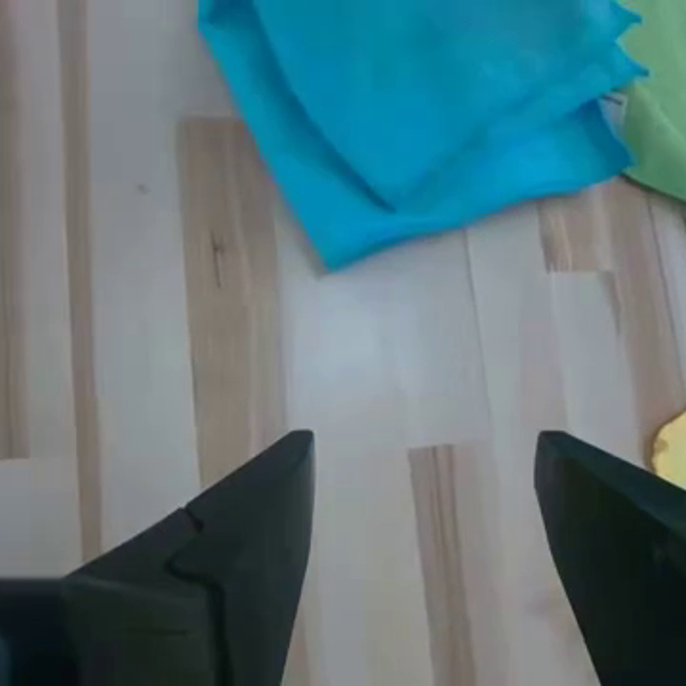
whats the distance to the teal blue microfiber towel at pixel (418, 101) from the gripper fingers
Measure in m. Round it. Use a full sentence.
The gap from the gripper tips to the teal blue microfiber towel at pixel (418, 101) is around 0.22 m.
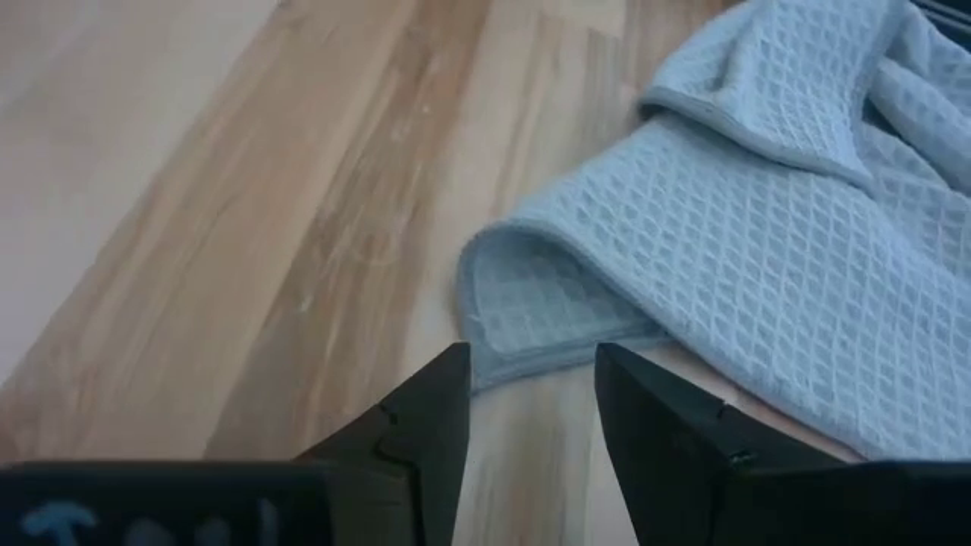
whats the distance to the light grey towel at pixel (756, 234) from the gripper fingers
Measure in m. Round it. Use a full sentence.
The gap from the gripper tips to the light grey towel is around 0.10 m.
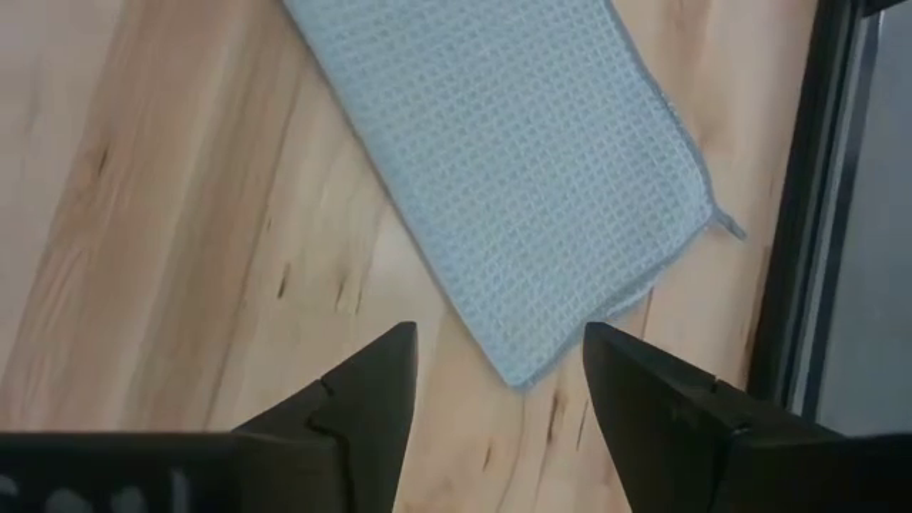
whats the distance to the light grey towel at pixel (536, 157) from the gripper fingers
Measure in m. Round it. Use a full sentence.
The gap from the gripper tips to the light grey towel is around 0.17 m.
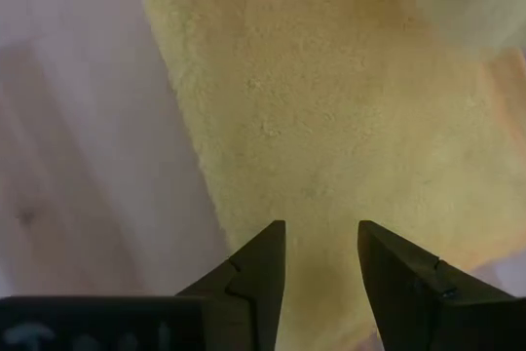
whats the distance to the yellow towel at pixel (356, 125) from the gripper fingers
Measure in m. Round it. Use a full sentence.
The gap from the gripper tips to the yellow towel at pixel (356, 125) is around 0.05 m.
